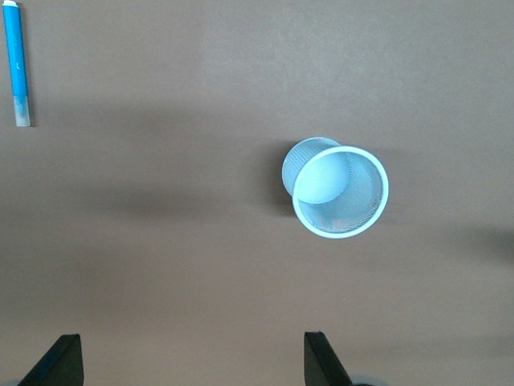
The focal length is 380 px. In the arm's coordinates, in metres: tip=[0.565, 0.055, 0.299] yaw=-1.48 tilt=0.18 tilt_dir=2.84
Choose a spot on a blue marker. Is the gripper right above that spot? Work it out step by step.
Blue marker: at (9, 7)
Where the gripper would land: (224, 182)
Error right in the image ~ -0.226 m
Error up in the image ~ 0.193 m
Image right, in the arm's axes = (cos(yaw), sin(yaw)) = (cos(-1.48), sin(-1.48)) = (0.091, -0.996)
Image up, in the arm's axes = (-sin(yaw), cos(yaw)) = (0.996, 0.091)
Move = error right * image right + error up * image up = -0.226 * (0.091, -0.996) + 0.193 * (0.996, 0.091) = (0.172, 0.243) m
New position = tip + move = (0.565, 0.055) + (0.172, 0.243) = (0.737, 0.298) m
Length of the move = sqrt(0.172**2 + 0.243**2) = 0.298 m
Lined up (within 0.02 m)? 0.298 >= 0.02, so no
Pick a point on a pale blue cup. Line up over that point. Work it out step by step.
Pale blue cup: at (336, 183)
Where the gripper would land: (224, 182)
Error right in the image ~ 0.133 m
Error up in the image ~ 0.001 m
Image right, in the arm's axes = (cos(yaw), sin(yaw)) = (cos(-1.48), sin(-1.48)) = (0.091, -0.996)
Image up, in the arm's axes = (-sin(yaw), cos(yaw)) = (0.996, 0.091)
Move = error right * image right + error up * image up = 0.133 * (0.091, -0.996) + 0.001 * (0.996, 0.091) = (0.013, -0.132) m
New position = tip + move = (0.565, 0.055) + (0.013, -0.132) = (0.578, -0.077) m
Length of the move = sqrt(0.013**2 + (-0.132)**2) = 0.133 m
Lined up before the move (within 0.02 m)? 0.133 >= 0.02, so no
